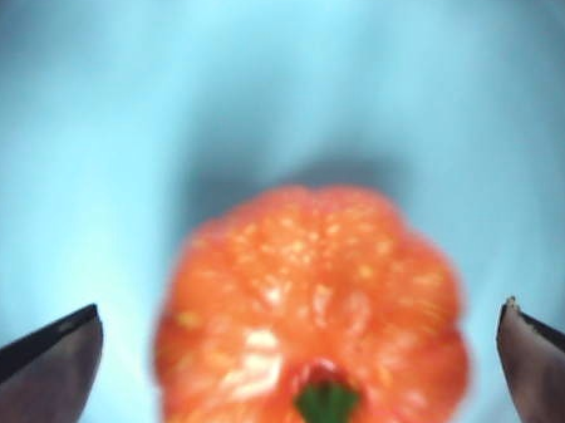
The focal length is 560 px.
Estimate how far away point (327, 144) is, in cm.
18.1
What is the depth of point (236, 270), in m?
0.129
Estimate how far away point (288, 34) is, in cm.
17.7
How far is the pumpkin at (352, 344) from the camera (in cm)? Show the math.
Actual span ≈ 7.3 cm
Opposite edges: (154, 352), (464, 341)
Span in the image = √((464 - 154)² + (352 - 341)²) = 310 px
Distance from the camera = focal length · actual span / span in the image = 560 · 7.3 / 310 = 13.2 cm
